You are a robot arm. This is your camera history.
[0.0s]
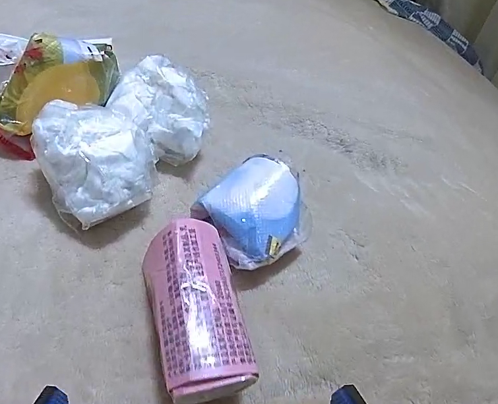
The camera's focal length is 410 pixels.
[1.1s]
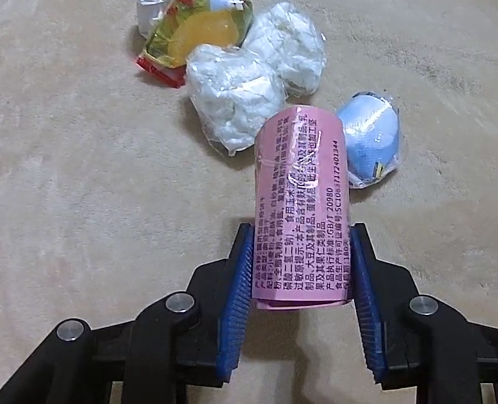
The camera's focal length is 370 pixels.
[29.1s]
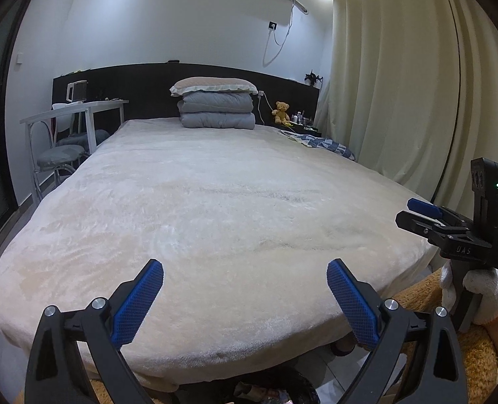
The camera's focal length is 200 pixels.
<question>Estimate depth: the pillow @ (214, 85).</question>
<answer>1399 millimeters</answer>
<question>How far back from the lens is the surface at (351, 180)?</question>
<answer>751 millimeters</answer>
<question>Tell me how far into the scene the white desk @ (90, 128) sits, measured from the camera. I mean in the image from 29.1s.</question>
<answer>789 millimeters</answer>
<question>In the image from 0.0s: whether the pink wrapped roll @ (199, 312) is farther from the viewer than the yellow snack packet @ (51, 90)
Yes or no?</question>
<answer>no</answer>
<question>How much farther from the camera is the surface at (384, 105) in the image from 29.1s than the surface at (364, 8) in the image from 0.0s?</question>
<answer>389 millimeters</answer>
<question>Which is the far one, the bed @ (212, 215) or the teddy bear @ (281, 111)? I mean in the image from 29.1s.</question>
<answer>the teddy bear</answer>
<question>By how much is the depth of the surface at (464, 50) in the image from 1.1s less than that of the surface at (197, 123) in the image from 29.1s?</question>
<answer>1150 millimeters</answer>
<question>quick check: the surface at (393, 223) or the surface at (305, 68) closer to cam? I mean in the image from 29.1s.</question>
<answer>the surface at (393, 223)</answer>
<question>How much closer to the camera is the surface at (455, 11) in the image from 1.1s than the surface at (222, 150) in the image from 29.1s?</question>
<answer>493 millimeters</answer>
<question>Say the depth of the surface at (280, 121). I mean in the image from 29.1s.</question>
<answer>2062 millimeters</answer>
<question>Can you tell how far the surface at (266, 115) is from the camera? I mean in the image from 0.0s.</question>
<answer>277 millimeters</answer>
